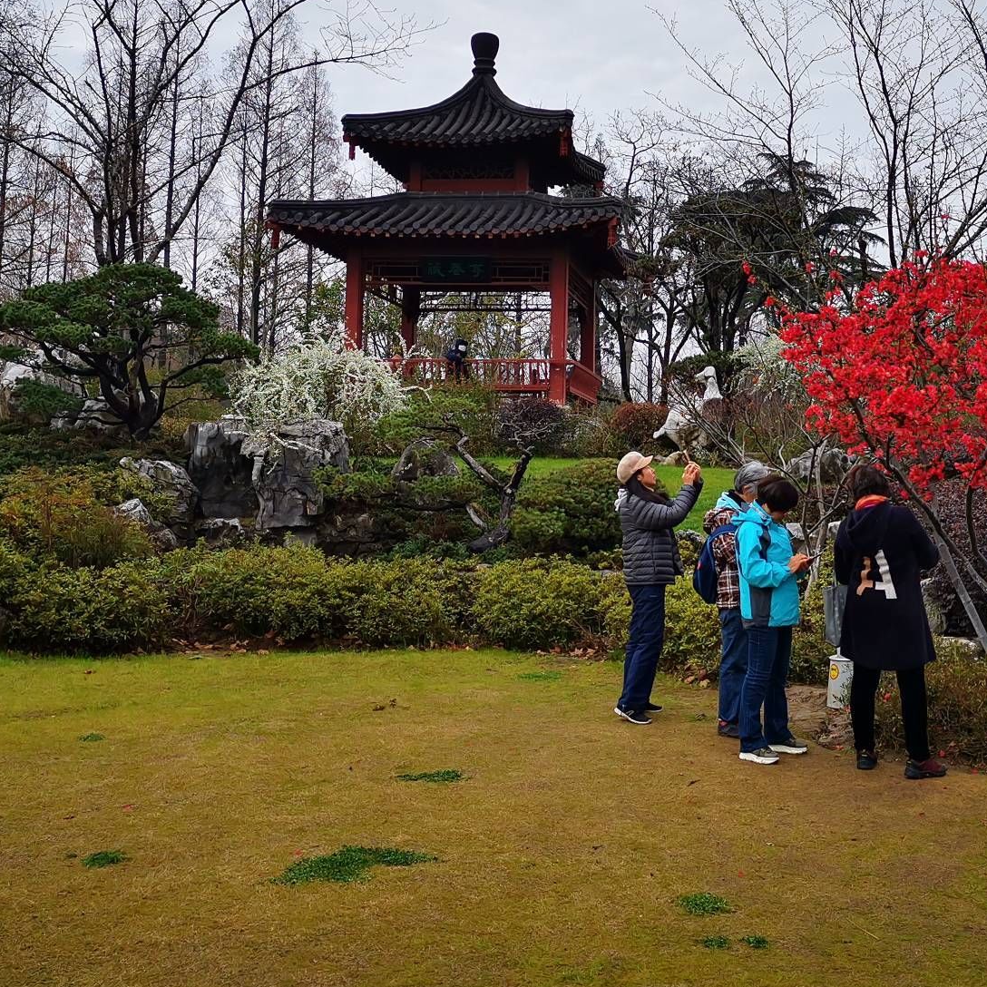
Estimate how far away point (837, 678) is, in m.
6.199
